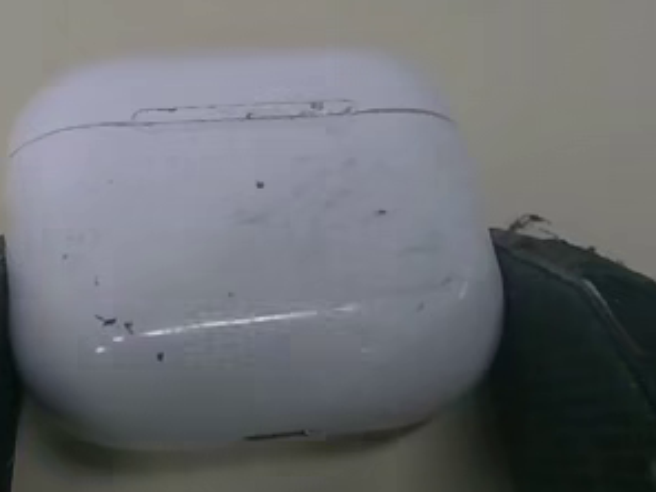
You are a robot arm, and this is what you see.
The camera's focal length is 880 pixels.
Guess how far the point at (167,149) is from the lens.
85 millimetres
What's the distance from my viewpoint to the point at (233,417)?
81 millimetres
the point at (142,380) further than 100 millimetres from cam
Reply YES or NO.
NO
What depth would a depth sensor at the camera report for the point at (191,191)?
84 millimetres
